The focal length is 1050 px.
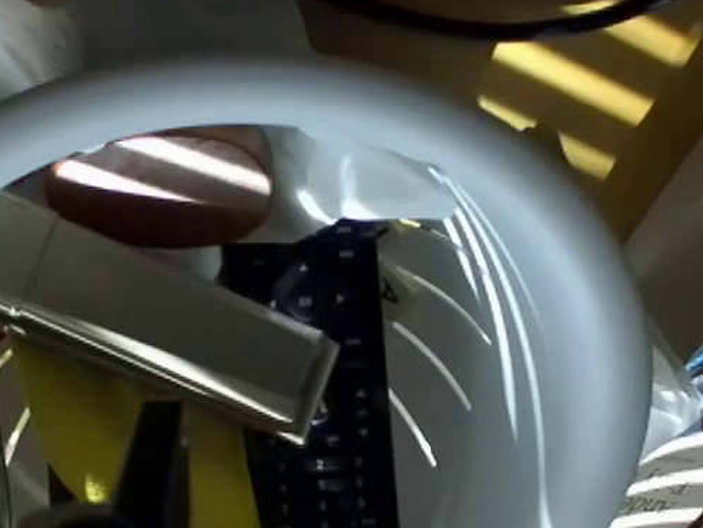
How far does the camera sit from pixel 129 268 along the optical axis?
0.31 m

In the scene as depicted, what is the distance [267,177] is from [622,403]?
0.408 ft

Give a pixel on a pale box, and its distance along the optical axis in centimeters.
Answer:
(143,306), 31.1 centimeters

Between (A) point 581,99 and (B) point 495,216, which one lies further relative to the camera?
(A) point 581,99

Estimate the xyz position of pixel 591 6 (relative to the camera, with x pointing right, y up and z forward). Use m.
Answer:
(0.095, 0.103, 0.431)

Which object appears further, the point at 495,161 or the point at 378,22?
the point at 378,22

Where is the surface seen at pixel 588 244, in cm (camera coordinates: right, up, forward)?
(6.3, 0.5, 28.8)

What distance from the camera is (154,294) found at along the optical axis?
31.1cm

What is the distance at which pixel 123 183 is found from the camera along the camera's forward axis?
305 mm

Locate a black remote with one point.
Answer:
[342,501]

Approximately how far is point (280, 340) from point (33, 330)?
77 mm

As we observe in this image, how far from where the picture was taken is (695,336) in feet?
1.58

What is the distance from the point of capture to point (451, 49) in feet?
1.40

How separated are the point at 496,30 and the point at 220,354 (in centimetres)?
18.5

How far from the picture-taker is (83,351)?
0.32m

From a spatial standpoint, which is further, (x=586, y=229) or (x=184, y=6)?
(x=184, y=6)

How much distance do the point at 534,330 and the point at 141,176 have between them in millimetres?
128

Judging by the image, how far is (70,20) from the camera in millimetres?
359

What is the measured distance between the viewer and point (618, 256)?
0.29 metres
